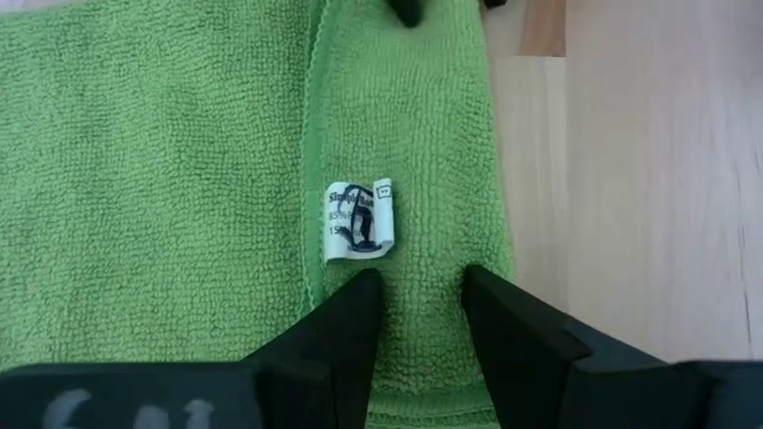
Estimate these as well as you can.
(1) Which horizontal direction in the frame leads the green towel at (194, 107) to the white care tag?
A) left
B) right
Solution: B)
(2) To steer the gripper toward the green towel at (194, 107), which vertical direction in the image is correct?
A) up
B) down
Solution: A)
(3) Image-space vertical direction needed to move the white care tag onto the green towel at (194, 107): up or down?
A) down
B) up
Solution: B)
